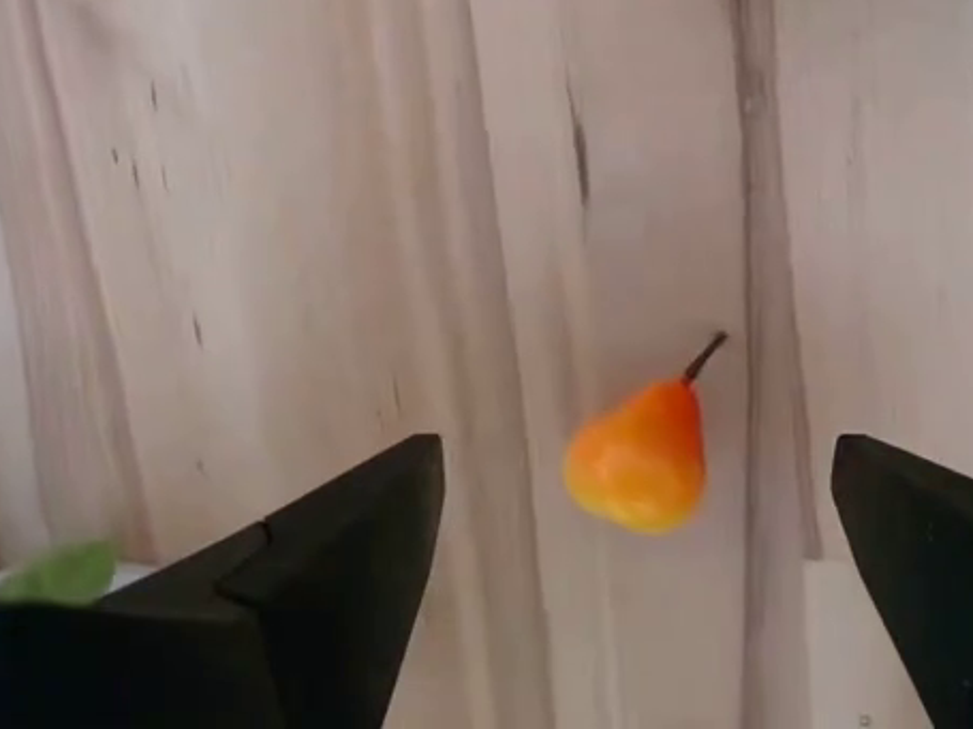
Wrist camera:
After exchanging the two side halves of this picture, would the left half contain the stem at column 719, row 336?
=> Yes
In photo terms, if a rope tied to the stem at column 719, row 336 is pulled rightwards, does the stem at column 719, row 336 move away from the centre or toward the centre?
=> Away from the centre
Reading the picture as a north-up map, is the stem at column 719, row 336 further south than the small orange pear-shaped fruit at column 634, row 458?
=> No
